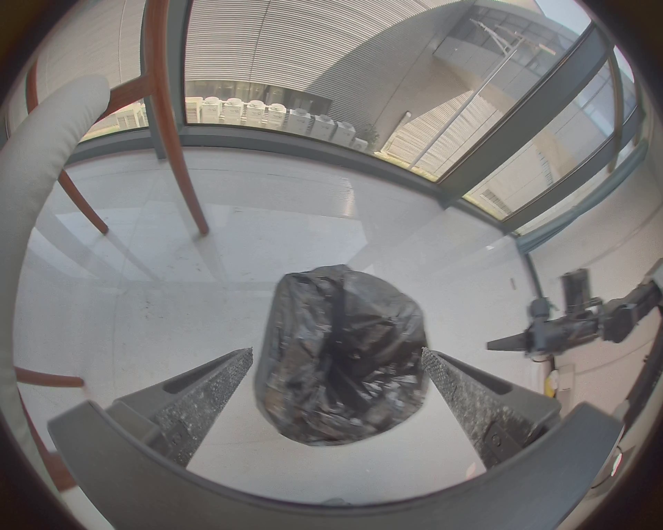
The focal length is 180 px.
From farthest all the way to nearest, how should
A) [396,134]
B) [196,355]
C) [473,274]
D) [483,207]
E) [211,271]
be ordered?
[483,207] > [473,274] > [396,134] > [211,271] > [196,355]

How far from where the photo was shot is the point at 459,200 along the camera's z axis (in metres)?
1.100

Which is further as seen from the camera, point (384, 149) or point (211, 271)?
point (384, 149)

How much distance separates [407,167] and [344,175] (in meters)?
0.424

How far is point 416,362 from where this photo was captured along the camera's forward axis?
232 mm

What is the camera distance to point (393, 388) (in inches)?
8.33

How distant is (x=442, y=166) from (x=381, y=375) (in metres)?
1.153

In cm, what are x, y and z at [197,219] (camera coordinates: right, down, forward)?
(-30.5, -10.3, 34.2)

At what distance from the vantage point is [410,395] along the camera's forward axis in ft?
0.658

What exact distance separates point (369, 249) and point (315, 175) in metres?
0.346

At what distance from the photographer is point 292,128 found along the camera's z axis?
58.7 cm

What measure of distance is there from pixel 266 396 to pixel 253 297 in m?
0.288

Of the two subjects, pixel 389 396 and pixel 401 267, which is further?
pixel 401 267

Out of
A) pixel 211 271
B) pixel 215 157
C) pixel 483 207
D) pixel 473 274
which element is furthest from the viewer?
pixel 483 207

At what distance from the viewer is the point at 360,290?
230 millimetres

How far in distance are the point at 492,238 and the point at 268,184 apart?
190.0cm

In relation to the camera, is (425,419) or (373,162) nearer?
(425,419)

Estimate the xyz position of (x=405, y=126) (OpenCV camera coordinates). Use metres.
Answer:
(0.327, -0.616, 0.639)

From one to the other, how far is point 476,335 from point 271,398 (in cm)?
98.7

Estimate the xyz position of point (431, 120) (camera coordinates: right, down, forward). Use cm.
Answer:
(45.3, -65.5, 61.0)

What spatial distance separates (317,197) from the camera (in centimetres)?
59.9

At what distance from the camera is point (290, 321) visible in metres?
0.196

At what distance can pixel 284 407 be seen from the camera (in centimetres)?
14.8
